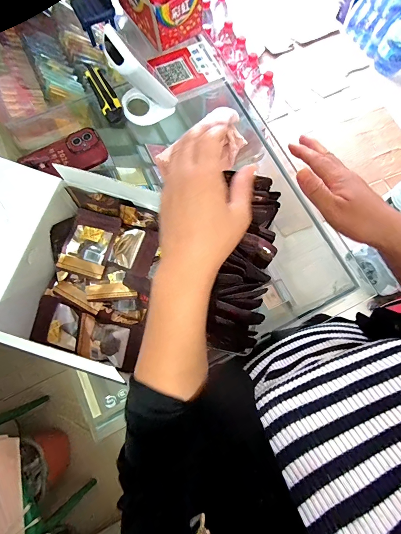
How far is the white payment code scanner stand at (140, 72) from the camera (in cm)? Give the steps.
Edge pixels: (102, 34), (173, 113)
Physical span parallel to the image plane ≈ 19.7 cm
Span in the image = √((173 − 102)² + (113 − 34)²) = 106 px
Focal length ≈ 300 px
Distance from the camera = focal length × physical span / span in the image = 300 × 19.7 / 106 = 55.8 cm
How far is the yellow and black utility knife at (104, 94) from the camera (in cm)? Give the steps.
Edge pixels: (86, 63), (115, 125)
Physical span parallel to the image plane ≈ 13.8 cm
Span in the image = √((115 − 86)² + (125 − 63)²) = 68 px
Distance from the camera = focal length × physical span / span in the image = 300 × 13.8 / 68 = 60.9 cm
